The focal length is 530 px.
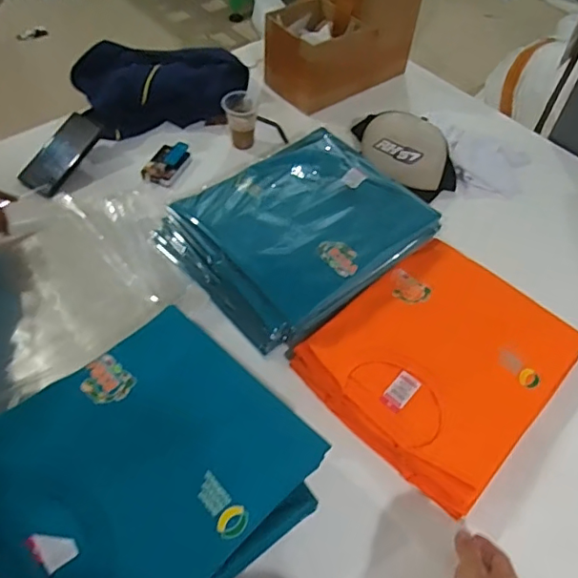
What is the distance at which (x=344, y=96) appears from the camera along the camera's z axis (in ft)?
3.68

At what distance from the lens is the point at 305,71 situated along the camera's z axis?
100.6 centimetres

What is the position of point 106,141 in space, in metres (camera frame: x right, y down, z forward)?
(-0.341, -0.276, 1.003)

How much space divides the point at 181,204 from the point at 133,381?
288 mm

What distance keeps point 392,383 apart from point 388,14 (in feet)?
2.48

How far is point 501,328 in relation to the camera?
0.75m

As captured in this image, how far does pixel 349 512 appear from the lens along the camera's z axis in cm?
63.8

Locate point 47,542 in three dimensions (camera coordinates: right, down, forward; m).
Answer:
(-0.237, 0.248, 0.534)

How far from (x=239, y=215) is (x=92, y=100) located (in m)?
0.43

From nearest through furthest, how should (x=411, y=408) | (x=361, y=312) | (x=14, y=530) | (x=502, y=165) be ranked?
(x=14, y=530), (x=411, y=408), (x=361, y=312), (x=502, y=165)

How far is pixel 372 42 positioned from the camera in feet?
3.51

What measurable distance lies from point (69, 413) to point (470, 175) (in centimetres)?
78.4

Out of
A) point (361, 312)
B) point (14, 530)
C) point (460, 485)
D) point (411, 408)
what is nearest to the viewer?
point (14, 530)

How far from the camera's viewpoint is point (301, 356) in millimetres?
720

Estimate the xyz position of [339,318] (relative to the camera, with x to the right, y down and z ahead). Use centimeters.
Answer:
(7.1, 4.1, 75.6)

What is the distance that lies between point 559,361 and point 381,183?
37.2 centimetres

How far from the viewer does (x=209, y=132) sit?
41.27 inches

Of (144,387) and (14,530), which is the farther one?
(144,387)

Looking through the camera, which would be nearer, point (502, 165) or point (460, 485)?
point (460, 485)

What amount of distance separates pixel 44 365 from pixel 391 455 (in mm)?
471

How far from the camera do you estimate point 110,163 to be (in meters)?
0.98

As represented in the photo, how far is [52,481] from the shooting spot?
0.56 meters

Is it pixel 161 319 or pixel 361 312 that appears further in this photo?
pixel 361 312
